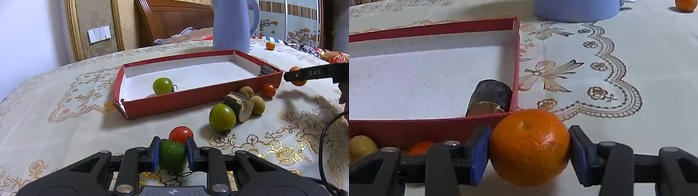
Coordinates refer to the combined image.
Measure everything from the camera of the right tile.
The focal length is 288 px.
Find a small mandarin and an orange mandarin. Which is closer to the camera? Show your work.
Small mandarin: at (686, 1), depth ≈ 43.8 cm
Orange mandarin: at (529, 146), depth ≈ 11.7 cm
Compare the depths: 11.7 < 43.8
Closer: orange mandarin
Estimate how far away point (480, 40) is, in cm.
35.5
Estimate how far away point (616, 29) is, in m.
0.387
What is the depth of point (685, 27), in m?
0.381
